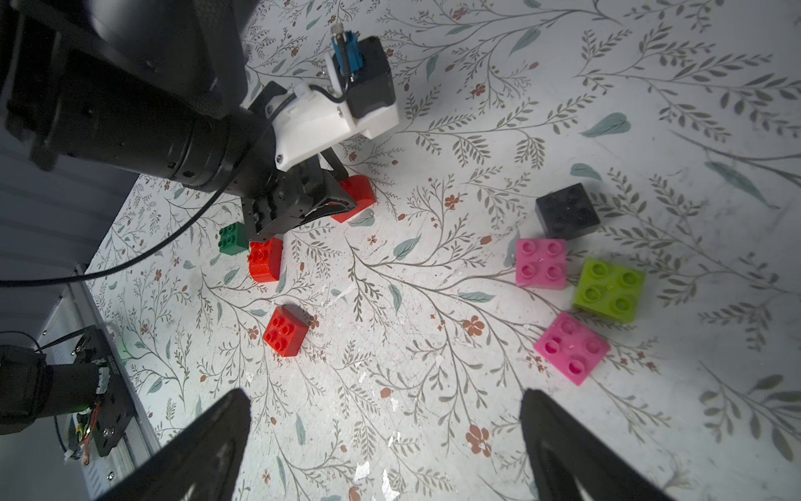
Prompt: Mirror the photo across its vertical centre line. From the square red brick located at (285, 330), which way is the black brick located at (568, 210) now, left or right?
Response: left

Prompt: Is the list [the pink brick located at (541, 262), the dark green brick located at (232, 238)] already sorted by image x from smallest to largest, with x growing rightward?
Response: no

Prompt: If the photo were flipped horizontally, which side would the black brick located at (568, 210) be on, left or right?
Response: left

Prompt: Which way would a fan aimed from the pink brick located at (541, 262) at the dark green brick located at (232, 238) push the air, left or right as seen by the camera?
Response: left

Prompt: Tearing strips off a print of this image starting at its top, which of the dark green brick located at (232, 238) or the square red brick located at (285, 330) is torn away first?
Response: the dark green brick

